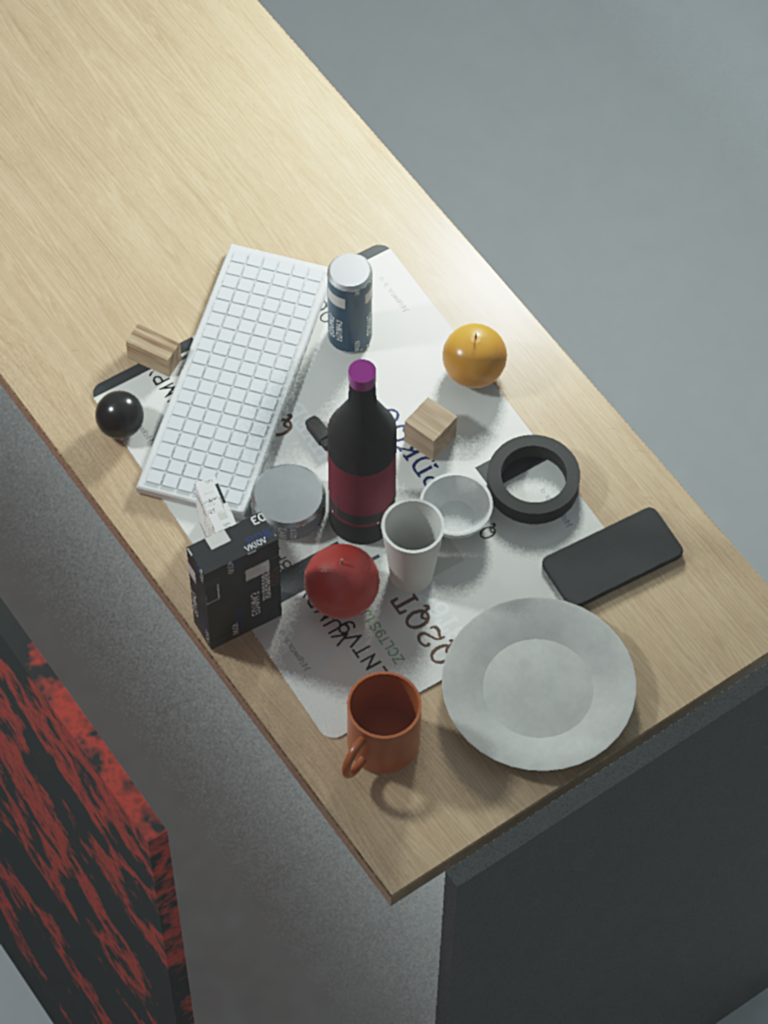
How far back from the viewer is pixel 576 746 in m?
3.054

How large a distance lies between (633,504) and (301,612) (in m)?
0.406

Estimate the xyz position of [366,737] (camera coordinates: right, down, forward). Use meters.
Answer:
(-0.019, 0.239, 2.983)

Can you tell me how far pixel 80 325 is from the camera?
3.349m

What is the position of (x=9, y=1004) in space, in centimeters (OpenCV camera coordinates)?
(-50.3, 66.1, 377.3)

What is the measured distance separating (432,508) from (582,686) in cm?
25.7

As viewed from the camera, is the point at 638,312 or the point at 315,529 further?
the point at 638,312

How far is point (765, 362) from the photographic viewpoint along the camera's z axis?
14.140ft

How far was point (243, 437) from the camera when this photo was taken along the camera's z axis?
3.247 m

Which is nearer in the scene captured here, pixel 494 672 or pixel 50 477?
pixel 494 672

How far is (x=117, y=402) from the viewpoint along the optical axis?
10.572 ft

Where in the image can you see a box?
(235, 580)

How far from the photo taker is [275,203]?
3.443 meters

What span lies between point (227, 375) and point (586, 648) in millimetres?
541

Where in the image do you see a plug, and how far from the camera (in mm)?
(317, 431), 3252 mm

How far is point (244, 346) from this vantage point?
3.313 meters

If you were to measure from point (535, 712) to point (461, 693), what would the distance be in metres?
0.084

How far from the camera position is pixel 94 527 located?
4.151 metres

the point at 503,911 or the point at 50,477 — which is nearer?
the point at 503,911
